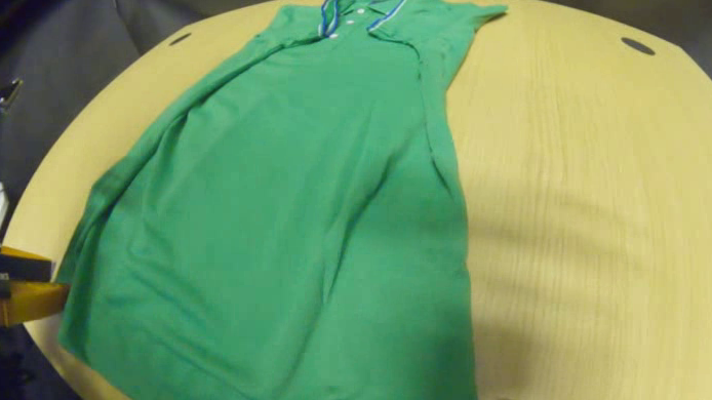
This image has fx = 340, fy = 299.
Q: Depth reading at the shirt at (393,263)?
A: 161 millimetres
Q: Work out how far point (699,297) is from the camera's viewpoint.
A: 108 millimetres
Q: how far is it point (699,297) to the shirt at (393,263)
A: 196 millimetres
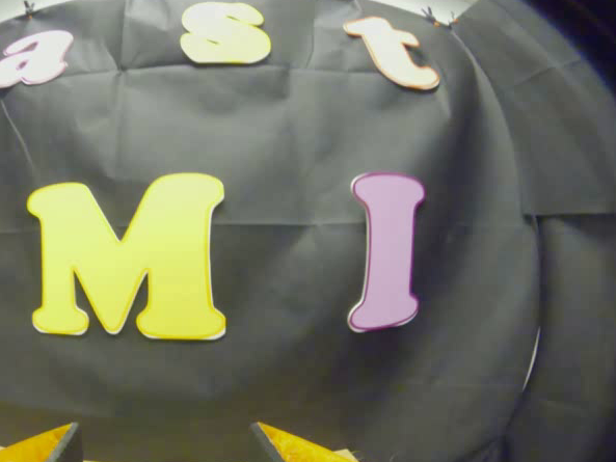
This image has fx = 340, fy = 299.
Q: Depth reading at point (74,257)?
A: 444 millimetres
Q: Work out how far point (306,74) is from the camera's viewpoint.
A: 664 millimetres
Q: how far is it point (406,215) to point (74,257)
A: 586 millimetres
